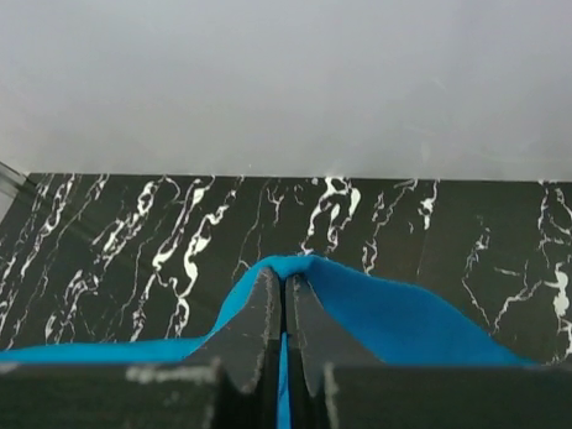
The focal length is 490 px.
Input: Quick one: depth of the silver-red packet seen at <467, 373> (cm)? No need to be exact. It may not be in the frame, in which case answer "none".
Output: none
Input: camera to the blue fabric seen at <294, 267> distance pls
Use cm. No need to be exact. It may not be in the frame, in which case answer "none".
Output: About 15cm.
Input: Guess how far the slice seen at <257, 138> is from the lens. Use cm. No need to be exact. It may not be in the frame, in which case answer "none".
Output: none
